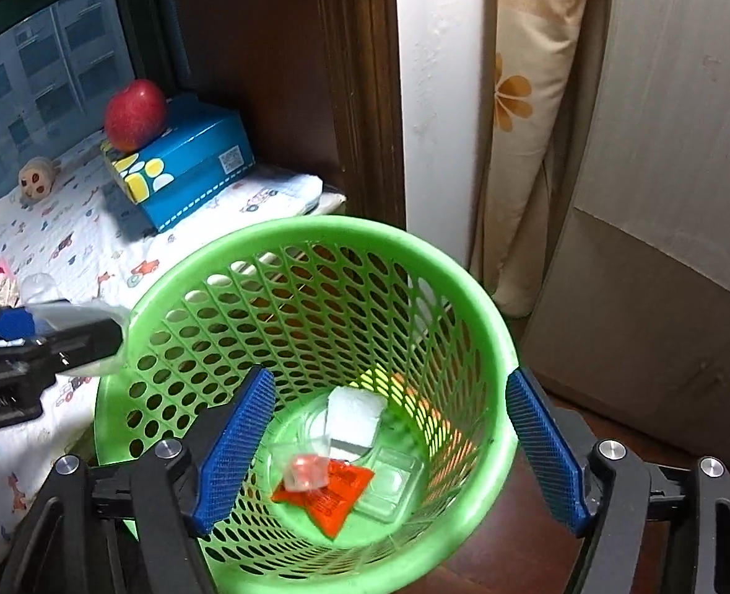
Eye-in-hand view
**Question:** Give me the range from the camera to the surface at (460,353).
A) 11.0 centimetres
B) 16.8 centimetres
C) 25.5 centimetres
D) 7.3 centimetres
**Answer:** C)

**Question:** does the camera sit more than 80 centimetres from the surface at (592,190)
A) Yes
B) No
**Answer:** B)

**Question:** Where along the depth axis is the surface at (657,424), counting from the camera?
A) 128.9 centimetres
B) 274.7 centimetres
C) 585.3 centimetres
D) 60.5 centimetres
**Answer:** D)

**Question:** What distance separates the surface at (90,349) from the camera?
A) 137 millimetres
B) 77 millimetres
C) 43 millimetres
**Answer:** A)

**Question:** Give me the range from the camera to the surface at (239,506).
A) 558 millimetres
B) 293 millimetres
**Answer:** B)

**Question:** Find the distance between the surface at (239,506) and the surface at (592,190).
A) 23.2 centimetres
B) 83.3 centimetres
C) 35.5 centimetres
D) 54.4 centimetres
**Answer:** D)

